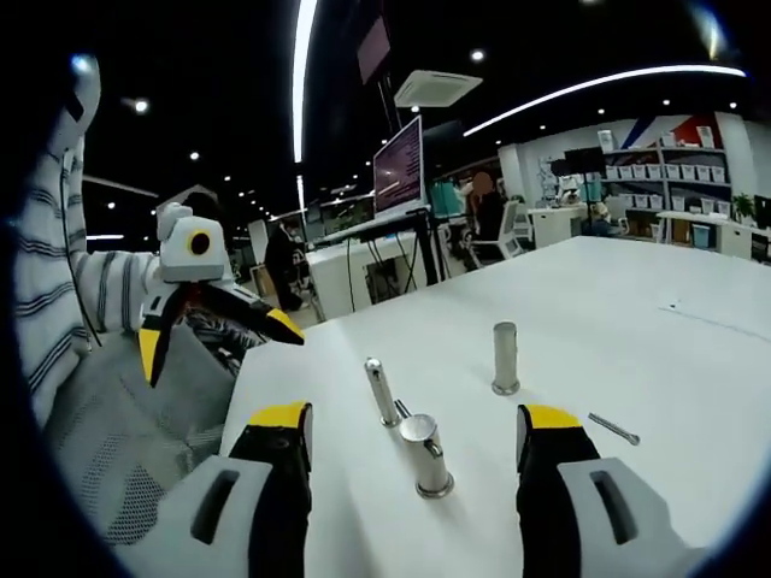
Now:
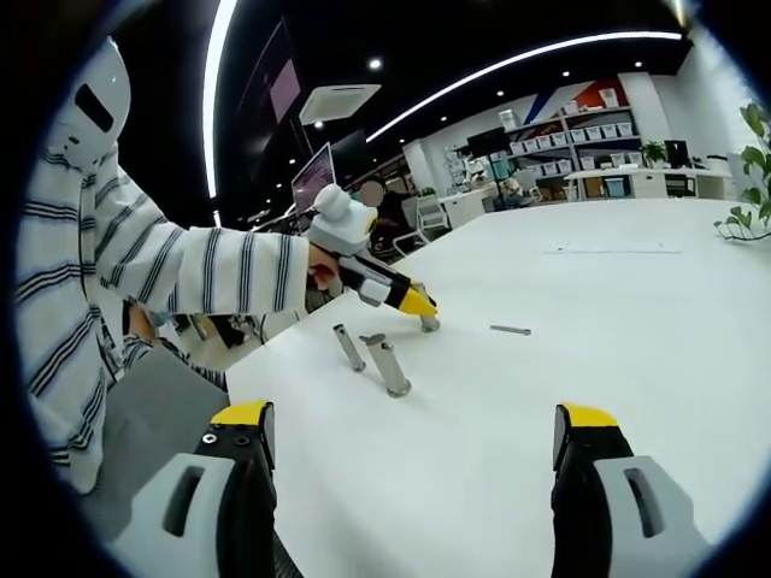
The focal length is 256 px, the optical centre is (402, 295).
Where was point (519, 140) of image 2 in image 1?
[615, 164]
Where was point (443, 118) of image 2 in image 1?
[542, 127]
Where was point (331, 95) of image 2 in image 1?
[431, 81]
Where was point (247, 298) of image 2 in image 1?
moved
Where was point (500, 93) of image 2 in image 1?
[601, 111]
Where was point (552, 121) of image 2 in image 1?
[649, 150]
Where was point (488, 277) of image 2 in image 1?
[590, 324]
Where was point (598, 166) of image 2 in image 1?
[687, 209]
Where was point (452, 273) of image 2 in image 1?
[544, 304]
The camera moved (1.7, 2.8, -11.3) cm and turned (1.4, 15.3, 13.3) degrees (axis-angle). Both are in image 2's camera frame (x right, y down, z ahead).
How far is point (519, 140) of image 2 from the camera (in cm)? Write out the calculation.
In image 1: (615, 164)
Lens distortion: too large to triangulate
Estimated depth: about 423.9 cm
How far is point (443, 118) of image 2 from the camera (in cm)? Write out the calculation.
In image 1: (542, 127)
Lens distortion: too large to triangulate
Estimated depth: about 474.4 cm
